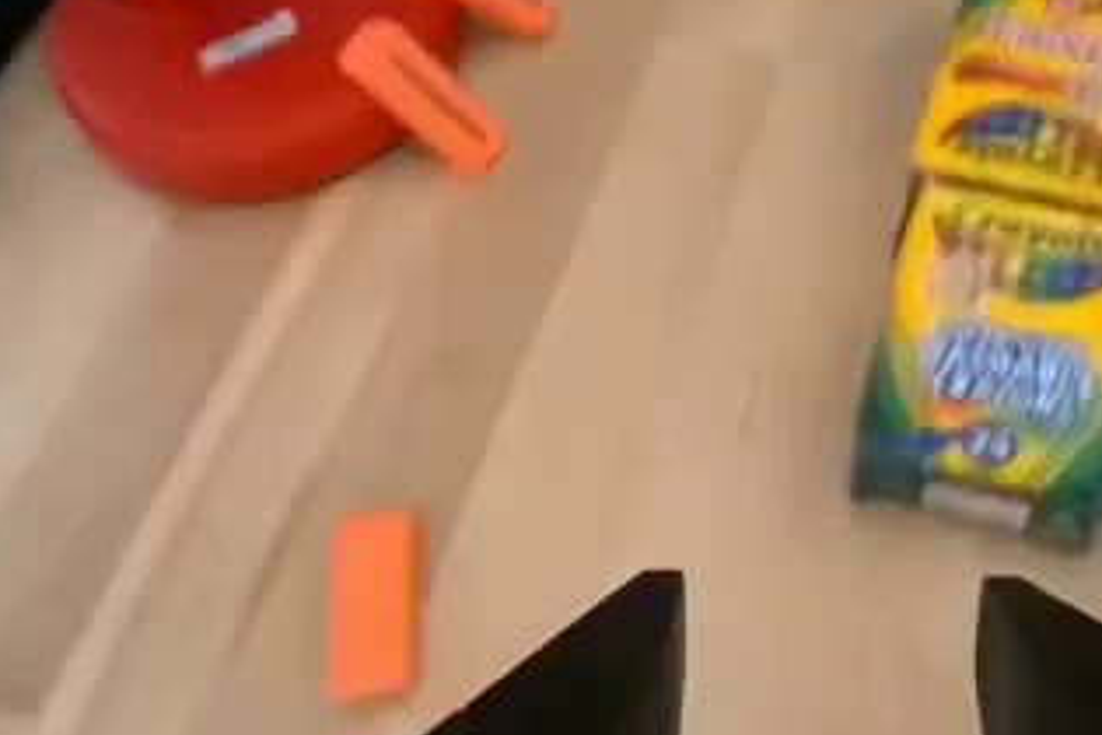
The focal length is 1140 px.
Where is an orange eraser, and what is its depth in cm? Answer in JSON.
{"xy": [379, 533], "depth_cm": 33.0}
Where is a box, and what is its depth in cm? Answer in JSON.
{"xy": [995, 400], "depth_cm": 32.5}
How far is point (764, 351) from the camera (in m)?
0.365
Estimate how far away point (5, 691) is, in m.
0.323
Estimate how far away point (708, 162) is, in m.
0.400
